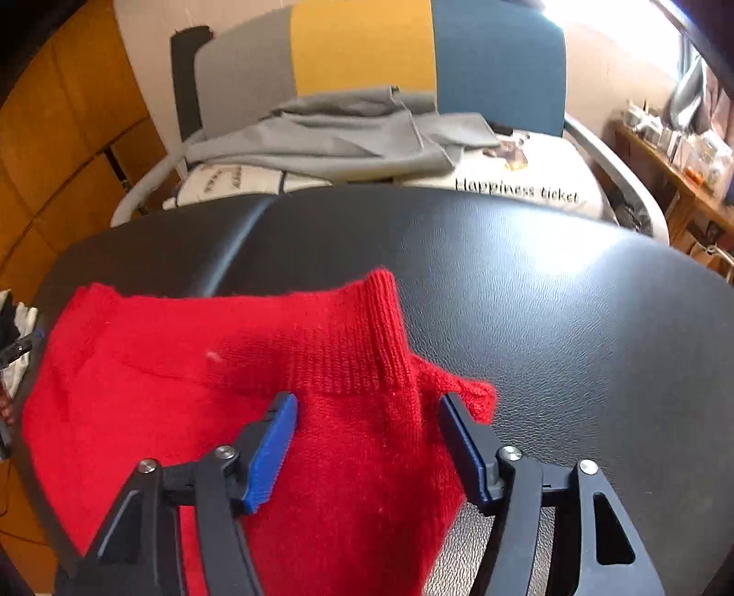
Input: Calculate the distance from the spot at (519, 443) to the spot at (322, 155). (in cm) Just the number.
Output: 58.8
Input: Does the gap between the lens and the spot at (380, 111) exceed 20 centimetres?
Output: Yes
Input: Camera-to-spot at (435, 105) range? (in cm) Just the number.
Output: 53.7
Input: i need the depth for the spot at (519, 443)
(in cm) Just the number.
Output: 13.9
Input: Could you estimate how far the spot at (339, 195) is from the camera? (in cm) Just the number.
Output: 28.7
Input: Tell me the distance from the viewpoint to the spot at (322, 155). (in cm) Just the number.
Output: 51.1
